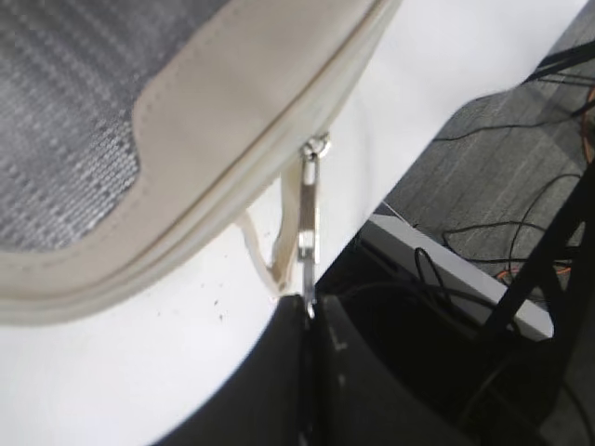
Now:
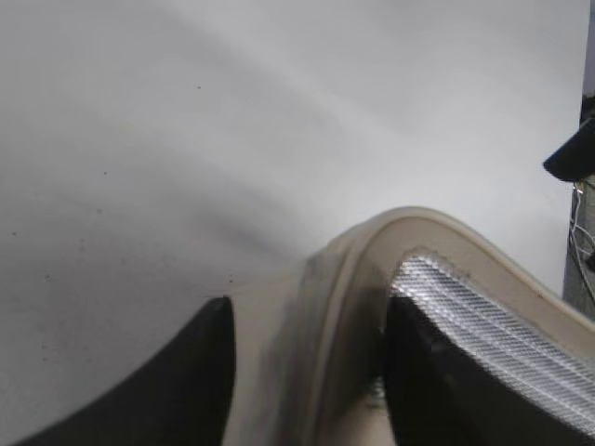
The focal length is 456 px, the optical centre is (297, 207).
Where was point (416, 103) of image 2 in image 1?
out of view
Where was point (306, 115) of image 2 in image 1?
out of view
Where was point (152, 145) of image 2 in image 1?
out of view
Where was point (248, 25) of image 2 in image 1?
out of view
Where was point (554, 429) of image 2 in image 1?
on the gripper
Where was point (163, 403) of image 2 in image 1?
on the gripper
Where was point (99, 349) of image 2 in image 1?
out of view
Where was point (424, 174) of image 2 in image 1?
out of view
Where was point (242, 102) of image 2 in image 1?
out of view
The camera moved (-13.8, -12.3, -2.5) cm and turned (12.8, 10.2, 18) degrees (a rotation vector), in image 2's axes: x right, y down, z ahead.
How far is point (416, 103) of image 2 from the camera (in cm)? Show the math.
In image 1: out of view, so can't triangulate
Depth ≈ 34.7 cm
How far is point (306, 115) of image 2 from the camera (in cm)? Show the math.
In image 1: out of view, so can't triangulate
Depth ≈ 30.5 cm
